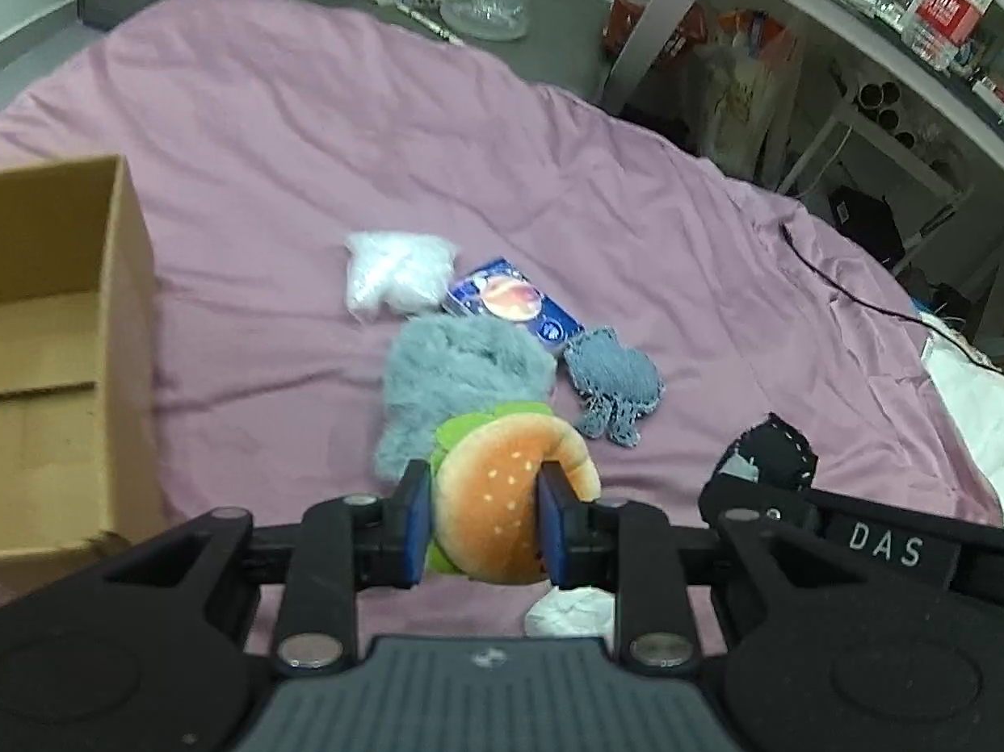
1. So how far away from us is the cluttered table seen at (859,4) in this picture in inches? Number only.
17.1
2. Give me the range from the camera to the open cardboard box. Give it in inches. Number only.
10.5
3. What distance is the purple bed sheet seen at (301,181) from the camera at in inches? Number only.
15.7
4. how wide is the white crinkled bag, more than 6 in?
No
5. farther from camera: the grey fluffy plush or the plush hamburger?
grey fluffy plush
